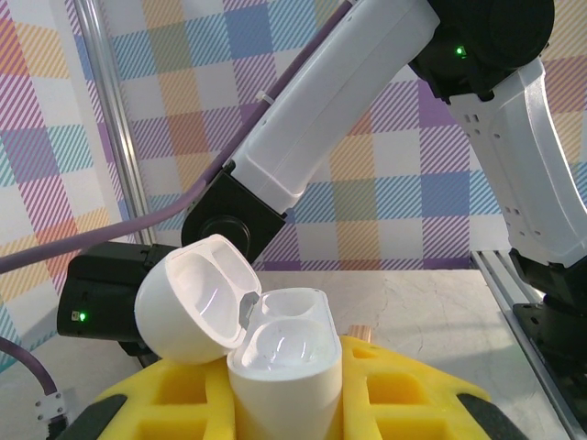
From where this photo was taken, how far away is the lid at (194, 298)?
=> 71 mm
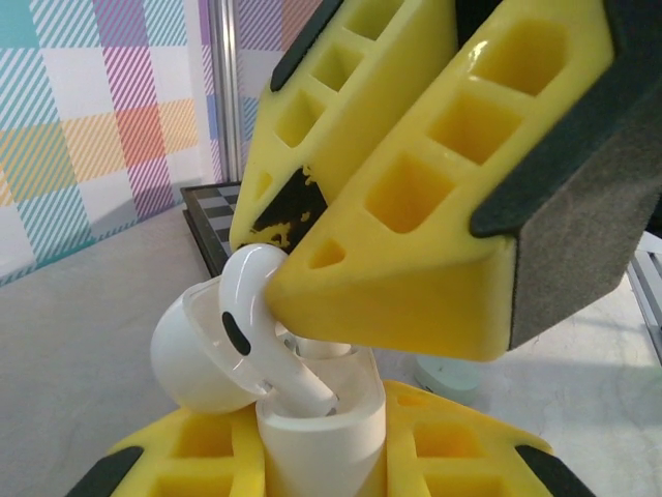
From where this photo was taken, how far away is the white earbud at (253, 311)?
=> 64 mm
